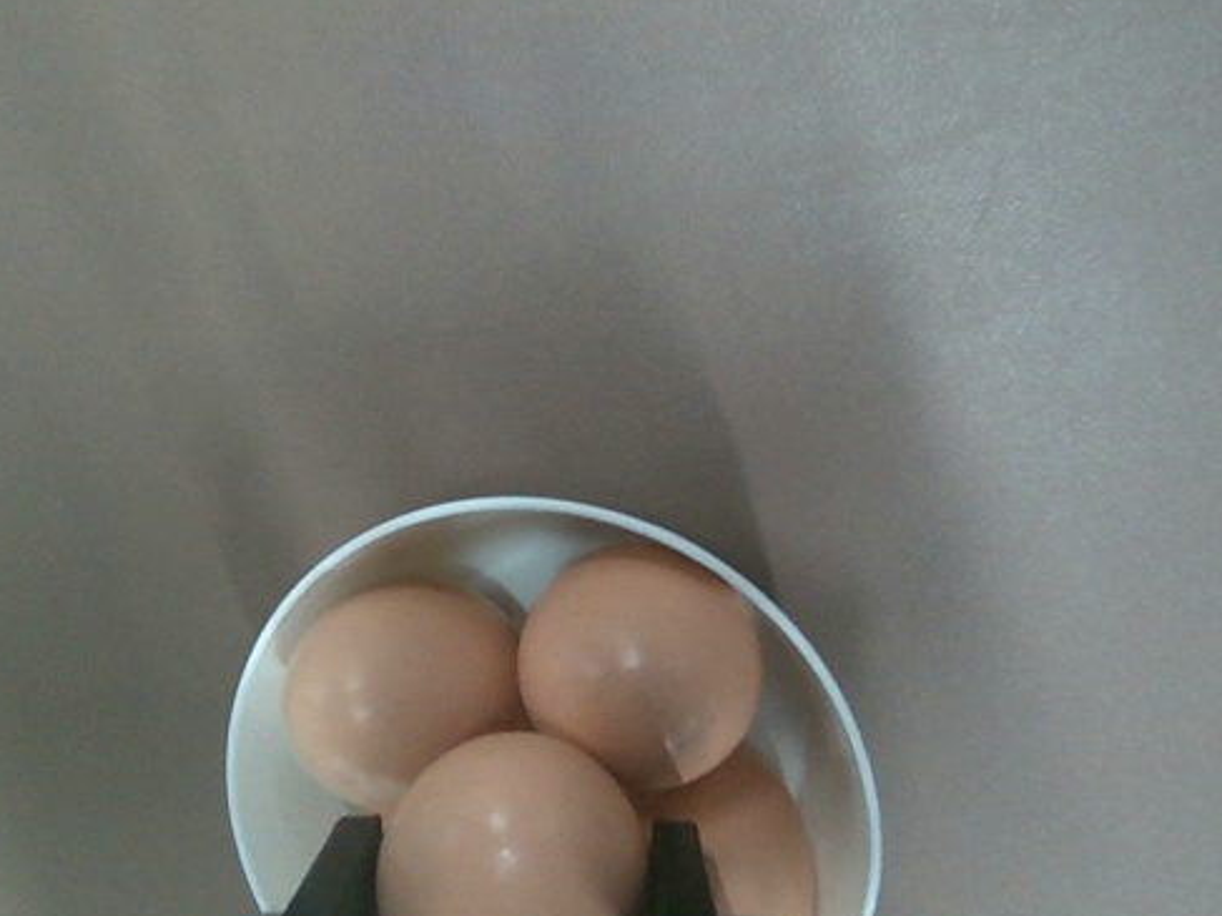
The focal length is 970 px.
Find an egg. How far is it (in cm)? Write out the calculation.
Pixel: (515, 844)
Opposite edges: (377, 897), (641, 897)
Span in the image = 641 - 377 = 264 px
Actual span ≈ 3.9 cm
Depth = focal length * actual span / span in the image = 970 * 3.9 / 264 = 14.3 cm
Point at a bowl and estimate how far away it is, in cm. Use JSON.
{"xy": [498, 545], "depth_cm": 18.6}
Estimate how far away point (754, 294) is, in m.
0.185
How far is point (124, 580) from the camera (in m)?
0.229
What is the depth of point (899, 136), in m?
0.173
